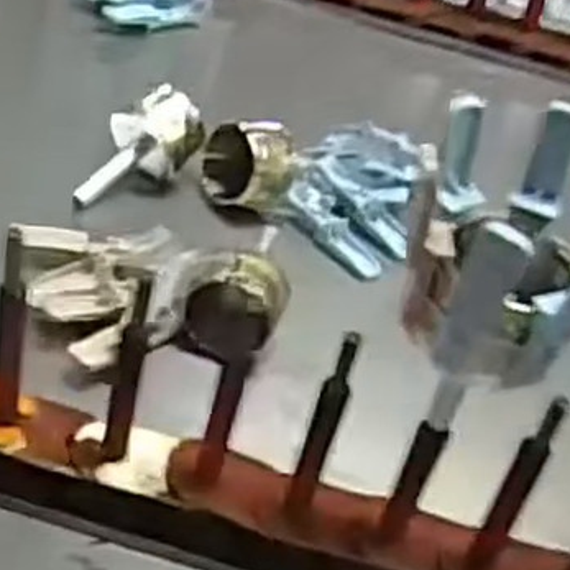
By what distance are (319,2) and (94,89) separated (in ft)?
0.80

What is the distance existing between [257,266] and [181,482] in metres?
0.16

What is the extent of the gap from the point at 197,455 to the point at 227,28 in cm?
61.2

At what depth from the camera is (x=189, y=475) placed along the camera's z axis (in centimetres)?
65.1

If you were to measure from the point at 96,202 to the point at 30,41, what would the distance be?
0.44 m

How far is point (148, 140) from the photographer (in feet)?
2.86

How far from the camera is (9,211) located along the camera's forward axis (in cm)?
130.1

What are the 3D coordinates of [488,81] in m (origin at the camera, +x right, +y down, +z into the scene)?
(0.179, -0.180, 1.091)

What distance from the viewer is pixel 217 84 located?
118.3 cm

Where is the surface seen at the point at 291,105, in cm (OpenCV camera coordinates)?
(0.6, -17.3, 117.1)

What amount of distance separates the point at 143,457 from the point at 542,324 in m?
0.25

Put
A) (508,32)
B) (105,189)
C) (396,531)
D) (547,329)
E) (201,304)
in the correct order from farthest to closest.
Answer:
(508,32)
(105,189)
(201,304)
(396,531)
(547,329)

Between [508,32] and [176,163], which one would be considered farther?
[508,32]

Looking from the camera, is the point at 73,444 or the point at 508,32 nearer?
the point at 73,444

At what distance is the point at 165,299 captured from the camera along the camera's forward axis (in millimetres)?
761

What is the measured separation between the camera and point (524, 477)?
609 mm

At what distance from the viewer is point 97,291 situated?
755mm

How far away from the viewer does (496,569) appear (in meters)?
0.65

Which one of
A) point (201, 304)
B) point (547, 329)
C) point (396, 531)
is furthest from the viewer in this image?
point (201, 304)

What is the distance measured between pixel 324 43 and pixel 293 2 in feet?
0.16

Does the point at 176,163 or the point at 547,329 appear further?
the point at 176,163

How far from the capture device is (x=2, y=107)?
127.5 centimetres

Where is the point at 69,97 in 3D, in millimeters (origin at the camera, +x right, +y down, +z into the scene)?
(-222, -193, 1232)
